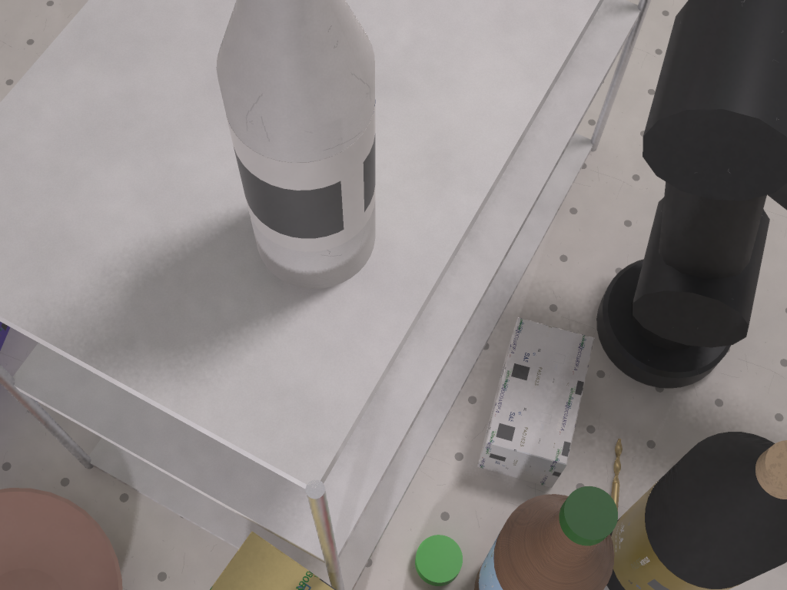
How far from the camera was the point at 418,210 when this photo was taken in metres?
0.509

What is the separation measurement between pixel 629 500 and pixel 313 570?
27.7 centimetres

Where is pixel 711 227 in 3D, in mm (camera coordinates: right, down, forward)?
(221, -47, 692)

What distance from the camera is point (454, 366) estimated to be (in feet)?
2.940

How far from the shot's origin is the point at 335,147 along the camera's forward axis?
38.2 centimetres

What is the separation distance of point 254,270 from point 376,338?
0.071 metres

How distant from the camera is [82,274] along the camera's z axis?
1.609 ft

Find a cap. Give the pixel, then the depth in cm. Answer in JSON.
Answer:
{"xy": [438, 560], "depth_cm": 81.7}

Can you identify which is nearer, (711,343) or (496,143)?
(496,143)

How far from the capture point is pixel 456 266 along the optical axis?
28.22 inches

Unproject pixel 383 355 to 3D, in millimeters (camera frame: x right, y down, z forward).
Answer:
(-5, 29, 475)

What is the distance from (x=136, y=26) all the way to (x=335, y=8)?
252 mm

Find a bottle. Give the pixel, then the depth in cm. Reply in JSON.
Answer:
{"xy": [554, 545], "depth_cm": 59.4}

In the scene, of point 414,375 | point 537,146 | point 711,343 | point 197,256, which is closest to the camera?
point 197,256

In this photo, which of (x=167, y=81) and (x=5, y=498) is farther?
(x=5, y=498)

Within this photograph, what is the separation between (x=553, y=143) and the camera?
76.2 cm

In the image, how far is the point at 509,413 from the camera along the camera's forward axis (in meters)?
0.811

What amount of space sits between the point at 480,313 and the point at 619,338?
4.99 inches

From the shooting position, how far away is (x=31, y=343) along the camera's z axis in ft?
2.991
